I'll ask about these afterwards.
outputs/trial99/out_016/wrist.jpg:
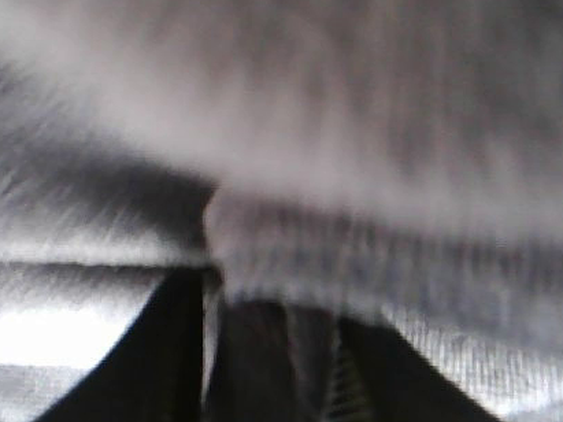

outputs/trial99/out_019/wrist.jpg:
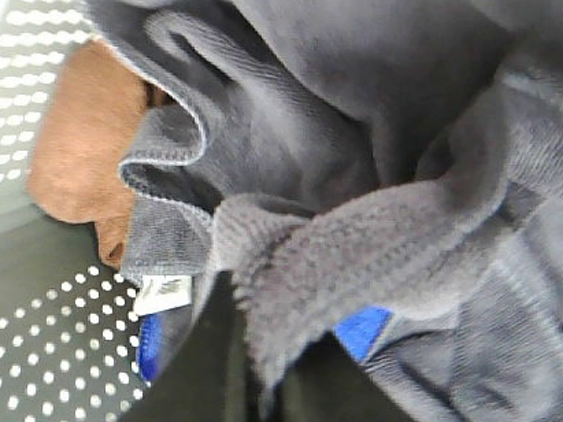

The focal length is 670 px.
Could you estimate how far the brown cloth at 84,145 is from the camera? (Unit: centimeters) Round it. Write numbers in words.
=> Thirty centimetres
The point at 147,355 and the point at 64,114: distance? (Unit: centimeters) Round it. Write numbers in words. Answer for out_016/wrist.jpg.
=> Four centimetres
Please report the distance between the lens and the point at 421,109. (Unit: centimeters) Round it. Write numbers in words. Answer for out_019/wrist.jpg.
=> Twenty-five centimetres
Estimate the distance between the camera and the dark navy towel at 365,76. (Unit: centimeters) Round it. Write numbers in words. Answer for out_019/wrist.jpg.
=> Twenty-four centimetres
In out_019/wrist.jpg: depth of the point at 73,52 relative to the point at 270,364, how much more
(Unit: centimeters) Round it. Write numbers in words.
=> Nineteen centimetres
